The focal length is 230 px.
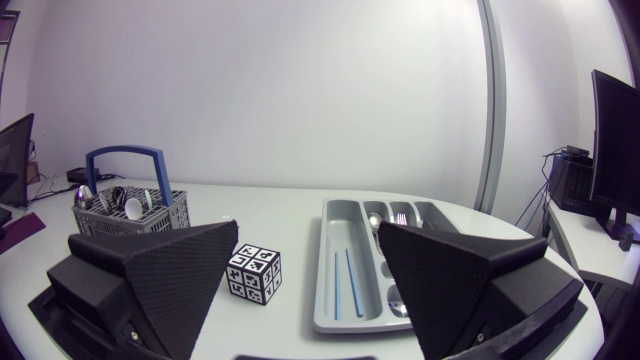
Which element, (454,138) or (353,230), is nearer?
(353,230)

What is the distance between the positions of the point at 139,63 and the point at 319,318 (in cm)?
112.0

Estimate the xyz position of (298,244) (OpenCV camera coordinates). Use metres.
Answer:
(-0.025, 0.154, 0.445)

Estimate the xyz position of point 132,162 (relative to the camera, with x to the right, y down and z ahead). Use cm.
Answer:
(-82.5, -2.8, 81.8)

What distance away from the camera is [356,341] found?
0.212 metres

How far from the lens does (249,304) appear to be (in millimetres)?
273

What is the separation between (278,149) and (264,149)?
0.051m

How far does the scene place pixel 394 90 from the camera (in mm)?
743

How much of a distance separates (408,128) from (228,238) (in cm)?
80.7

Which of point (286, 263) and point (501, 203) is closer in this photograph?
point (286, 263)

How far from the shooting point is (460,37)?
2.210ft

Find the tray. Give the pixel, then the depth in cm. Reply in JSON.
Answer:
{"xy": [322, 290], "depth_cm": 26.2}

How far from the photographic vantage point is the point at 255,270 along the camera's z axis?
0.880 feet

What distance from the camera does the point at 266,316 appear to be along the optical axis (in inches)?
9.93

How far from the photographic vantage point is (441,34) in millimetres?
678

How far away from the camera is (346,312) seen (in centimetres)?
26.1

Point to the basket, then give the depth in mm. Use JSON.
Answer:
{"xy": [126, 216], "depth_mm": 245}

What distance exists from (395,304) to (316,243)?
0.222m

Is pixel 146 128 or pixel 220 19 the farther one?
pixel 146 128
